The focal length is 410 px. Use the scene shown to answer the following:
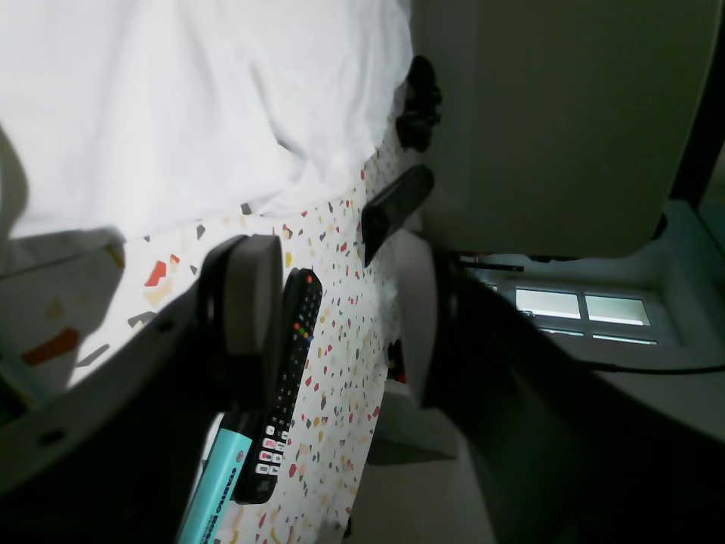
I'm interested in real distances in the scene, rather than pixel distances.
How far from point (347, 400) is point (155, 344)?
487 mm

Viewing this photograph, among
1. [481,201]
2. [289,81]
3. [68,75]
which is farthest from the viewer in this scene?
[481,201]

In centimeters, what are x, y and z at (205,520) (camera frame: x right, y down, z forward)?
(-9.7, 15.3, 24.6)

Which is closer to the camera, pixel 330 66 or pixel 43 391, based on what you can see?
pixel 43 391

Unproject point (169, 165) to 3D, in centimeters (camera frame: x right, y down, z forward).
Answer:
(-9.6, -5.2, 19.8)

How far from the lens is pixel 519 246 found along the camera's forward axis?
3.136 ft

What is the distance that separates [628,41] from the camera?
0.713 m

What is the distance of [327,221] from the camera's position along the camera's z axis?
42.3 centimetres

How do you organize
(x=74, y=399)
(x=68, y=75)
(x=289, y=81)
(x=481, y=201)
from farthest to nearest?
1. (x=481, y=201)
2. (x=289, y=81)
3. (x=68, y=75)
4. (x=74, y=399)

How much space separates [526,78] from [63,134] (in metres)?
0.811

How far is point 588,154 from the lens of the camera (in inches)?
32.23

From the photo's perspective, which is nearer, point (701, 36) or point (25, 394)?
point (25, 394)

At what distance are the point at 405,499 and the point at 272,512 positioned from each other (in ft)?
6.371

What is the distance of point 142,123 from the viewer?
0.185 metres

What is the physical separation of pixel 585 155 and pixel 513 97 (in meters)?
0.177

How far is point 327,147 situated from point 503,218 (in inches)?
25.82

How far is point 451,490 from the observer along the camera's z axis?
6.650 ft

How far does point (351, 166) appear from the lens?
435mm

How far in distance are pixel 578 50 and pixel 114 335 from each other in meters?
0.842

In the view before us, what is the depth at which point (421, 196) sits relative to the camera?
0.763m

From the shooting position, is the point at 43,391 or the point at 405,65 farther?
the point at 405,65

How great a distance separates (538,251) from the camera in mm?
946

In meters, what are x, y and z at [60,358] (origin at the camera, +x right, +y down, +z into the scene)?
(-0.126, 0.036, 0.164)
